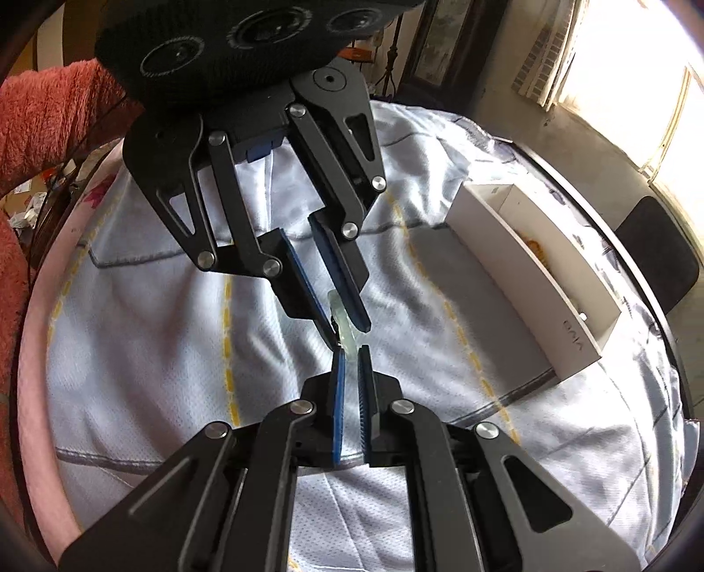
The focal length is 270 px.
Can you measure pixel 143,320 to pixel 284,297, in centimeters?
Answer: approx 11.6 cm
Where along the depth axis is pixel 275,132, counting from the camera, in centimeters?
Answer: About 10.1 cm.
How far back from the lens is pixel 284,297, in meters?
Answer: Somewhere near 0.114 m.
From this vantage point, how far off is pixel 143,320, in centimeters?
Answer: Maybe 14.3 cm.
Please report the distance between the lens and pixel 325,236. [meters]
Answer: The camera is 0.117 m from pixel 325,236.
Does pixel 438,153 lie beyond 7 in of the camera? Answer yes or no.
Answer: Yes
